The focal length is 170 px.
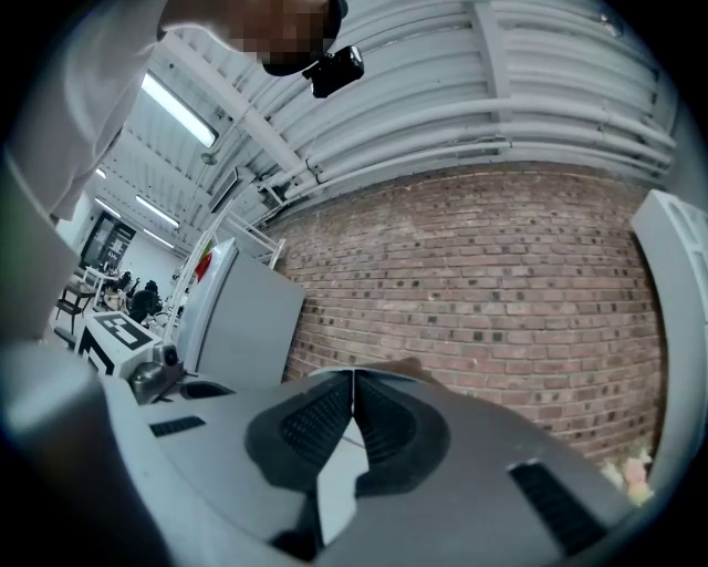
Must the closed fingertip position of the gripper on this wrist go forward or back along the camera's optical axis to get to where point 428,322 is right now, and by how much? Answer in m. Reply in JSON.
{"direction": "forward", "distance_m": 0.578}

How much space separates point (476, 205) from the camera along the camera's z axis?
739mm

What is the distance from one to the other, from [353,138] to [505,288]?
4.787 feet

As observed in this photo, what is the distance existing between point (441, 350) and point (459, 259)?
1.372 feet

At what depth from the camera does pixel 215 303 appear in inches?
23.94

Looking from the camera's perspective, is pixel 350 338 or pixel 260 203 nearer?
pixel 350 338

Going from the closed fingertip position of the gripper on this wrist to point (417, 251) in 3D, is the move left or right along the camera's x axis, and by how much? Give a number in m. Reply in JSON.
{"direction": "right", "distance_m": 0.323}

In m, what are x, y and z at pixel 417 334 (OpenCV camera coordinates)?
(0.272, 0.217, 0.691)

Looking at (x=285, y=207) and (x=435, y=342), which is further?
(x=285, y=207)

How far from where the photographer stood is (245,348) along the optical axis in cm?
72.3

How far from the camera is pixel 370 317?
0.82 m

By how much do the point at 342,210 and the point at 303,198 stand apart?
81.5 cm

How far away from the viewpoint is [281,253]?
1434 millimetres

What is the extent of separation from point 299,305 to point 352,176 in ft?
3.75

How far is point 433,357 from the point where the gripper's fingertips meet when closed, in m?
0.67

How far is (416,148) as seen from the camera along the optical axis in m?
1.00

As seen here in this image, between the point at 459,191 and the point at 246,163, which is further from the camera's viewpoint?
the point at 246,163

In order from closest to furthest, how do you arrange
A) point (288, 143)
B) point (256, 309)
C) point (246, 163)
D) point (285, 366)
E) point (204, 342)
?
point (204, 342)
point (256, 309)
point (285, 366)
point (288, 143)
point (246, 163)

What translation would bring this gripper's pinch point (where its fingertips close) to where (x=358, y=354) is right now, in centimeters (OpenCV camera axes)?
(2.5, 28.7, 67.5)

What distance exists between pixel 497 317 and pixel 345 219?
1059 mm

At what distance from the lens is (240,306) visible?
0.71 m

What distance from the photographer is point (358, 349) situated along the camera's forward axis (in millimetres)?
791

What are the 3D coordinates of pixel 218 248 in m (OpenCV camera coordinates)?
(-0.736, -0.197, 0.745)

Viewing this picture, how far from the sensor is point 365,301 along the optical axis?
0.86m

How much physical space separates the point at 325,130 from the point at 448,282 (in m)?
1.65

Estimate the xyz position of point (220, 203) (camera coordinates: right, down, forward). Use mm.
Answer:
(-2110, -1287, 2055)

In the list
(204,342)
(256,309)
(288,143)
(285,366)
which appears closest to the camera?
(204,342)
